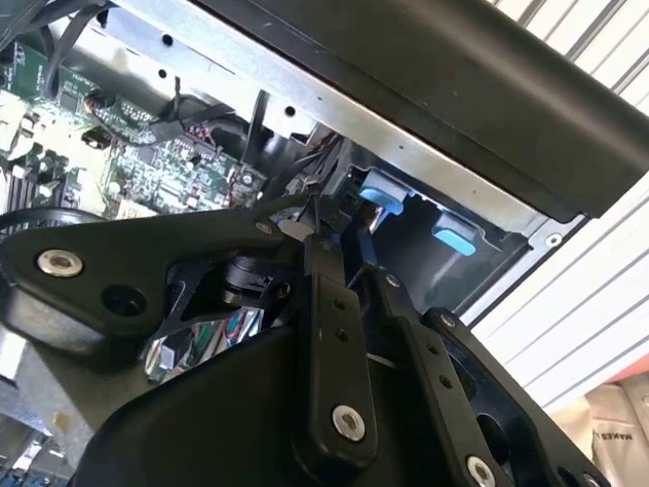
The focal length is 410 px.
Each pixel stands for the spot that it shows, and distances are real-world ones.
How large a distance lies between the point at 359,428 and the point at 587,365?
42.7 centimetres

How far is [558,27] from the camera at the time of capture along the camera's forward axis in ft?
0.810

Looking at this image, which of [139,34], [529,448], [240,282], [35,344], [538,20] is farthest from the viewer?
[538,20]

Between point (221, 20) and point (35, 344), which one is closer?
point (35, 344)

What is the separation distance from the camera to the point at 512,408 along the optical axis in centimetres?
9.2

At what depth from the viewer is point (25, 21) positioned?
149 millimetres

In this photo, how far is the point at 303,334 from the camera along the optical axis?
82 millimetres

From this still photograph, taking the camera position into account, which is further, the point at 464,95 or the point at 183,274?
the point at 464,95

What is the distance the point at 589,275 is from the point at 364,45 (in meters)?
0.323

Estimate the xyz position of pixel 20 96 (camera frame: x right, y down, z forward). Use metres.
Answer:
(-0.210, -0.102, 0.276)

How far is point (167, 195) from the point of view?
1.010 feet

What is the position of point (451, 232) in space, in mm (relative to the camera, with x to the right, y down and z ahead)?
(45, -4, 145)

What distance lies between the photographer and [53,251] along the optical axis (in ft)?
0.227

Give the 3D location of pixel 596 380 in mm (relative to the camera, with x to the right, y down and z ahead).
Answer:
(274, 138, 408)

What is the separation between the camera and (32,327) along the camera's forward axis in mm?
63

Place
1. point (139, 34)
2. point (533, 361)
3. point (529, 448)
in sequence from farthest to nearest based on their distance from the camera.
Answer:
point (533, 361), point (139, 34), point (529, 448)

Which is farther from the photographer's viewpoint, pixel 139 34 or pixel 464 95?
pixel 139 34

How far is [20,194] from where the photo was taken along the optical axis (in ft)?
1.002

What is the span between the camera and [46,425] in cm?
6.4

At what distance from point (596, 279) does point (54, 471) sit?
1.588 ft

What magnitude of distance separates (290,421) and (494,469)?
35mm

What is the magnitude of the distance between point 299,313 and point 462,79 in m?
0.077

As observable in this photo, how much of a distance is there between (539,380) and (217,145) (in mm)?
383
